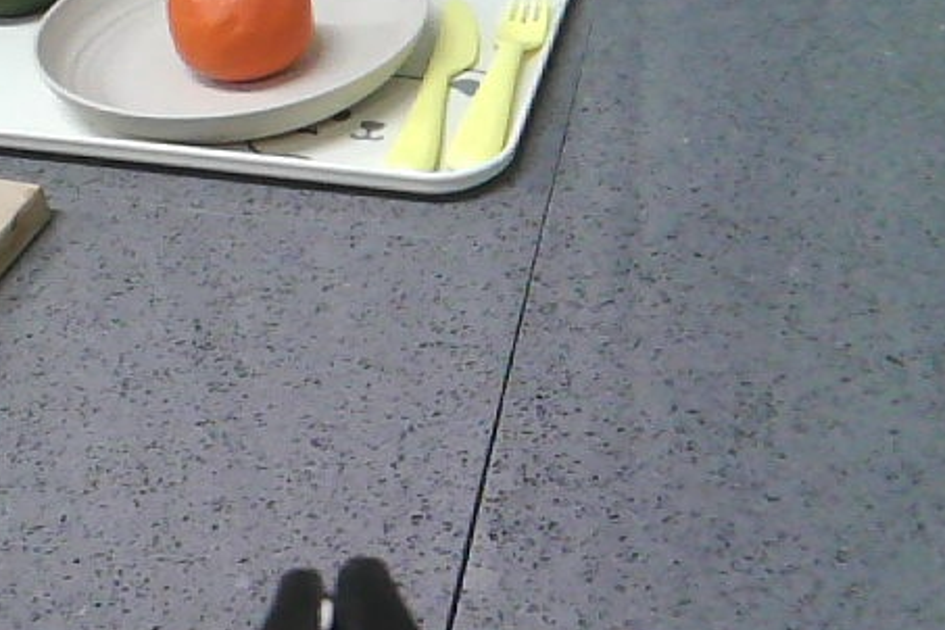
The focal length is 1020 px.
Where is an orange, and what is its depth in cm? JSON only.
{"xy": [238, 1], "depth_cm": 47.8}
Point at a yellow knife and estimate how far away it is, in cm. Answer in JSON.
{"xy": [414, 151], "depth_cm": 45.6}
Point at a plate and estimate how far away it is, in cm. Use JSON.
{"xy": [109, 57], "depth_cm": 55.6}
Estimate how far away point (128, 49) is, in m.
0.563
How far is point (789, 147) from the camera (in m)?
0.446
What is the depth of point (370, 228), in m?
0.432
